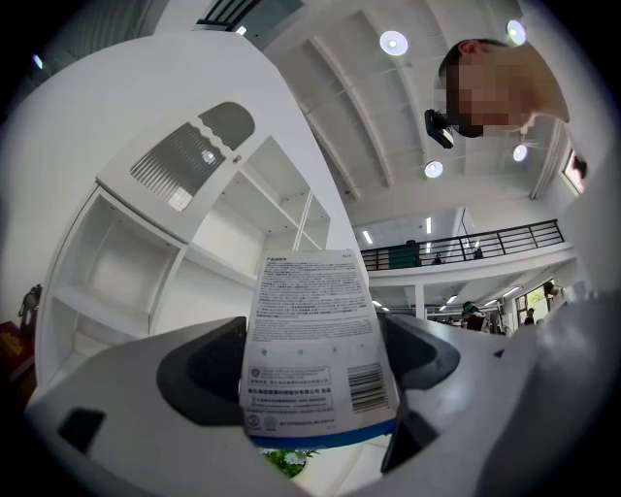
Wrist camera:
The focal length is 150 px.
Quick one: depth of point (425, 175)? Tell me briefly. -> The estimated depth of point (425, 175) from the camera is 442cm.
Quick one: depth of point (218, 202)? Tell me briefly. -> The estimated depth of point (218, 202) from the camera is 61cm.
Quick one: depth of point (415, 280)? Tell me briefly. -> The estimated depth of point (415, 280) from the camera is 347cm.
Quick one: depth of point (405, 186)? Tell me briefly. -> The estimated depth of point (405, 186) from the camera is 493cm.
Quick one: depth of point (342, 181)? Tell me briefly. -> The estimated depth of point (342, 181) from the camera is 536cm.
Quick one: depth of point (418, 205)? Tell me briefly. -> The estimated depth of point (418, 205) from the camera is 443cm.
